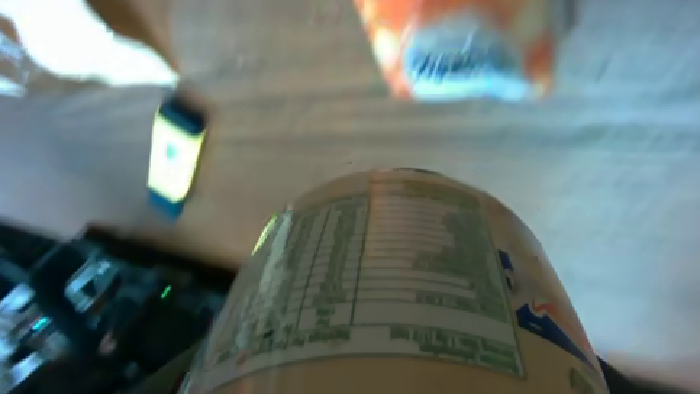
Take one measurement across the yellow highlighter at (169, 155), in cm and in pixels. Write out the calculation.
Physical span ≈ 2.8 cm
Opposite edges: (151, 151), (198, 163)
Apparent span = √((198 − 151)² + (163 − 151)²) = 49 px
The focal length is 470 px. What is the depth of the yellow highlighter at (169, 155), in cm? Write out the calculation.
Distance from the camera = focal length × physical span ÷ apparent span = 470 × 2.8 ÷ 49 = 26.9 cm
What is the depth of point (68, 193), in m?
0.431
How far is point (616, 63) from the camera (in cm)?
13.8
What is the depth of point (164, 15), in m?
0.201
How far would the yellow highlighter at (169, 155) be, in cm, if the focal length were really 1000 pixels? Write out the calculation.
Distance from the camera = focal length × physical span ÷ apparent span = 1000 × 2.8 ÷ 49 = 57.1 cm
